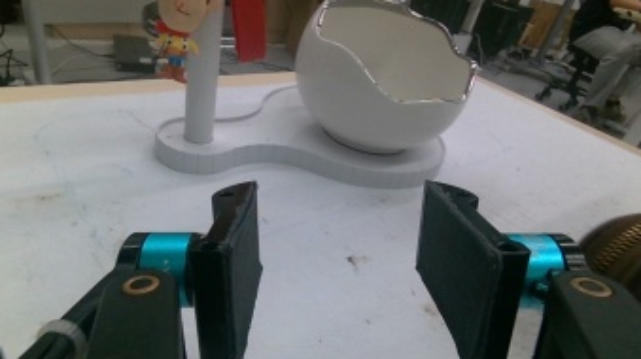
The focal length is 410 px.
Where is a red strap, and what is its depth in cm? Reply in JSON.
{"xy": [250, 51], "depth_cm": 26.4}
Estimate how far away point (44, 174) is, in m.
0.24
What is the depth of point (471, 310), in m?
0.08
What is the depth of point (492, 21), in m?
3.40
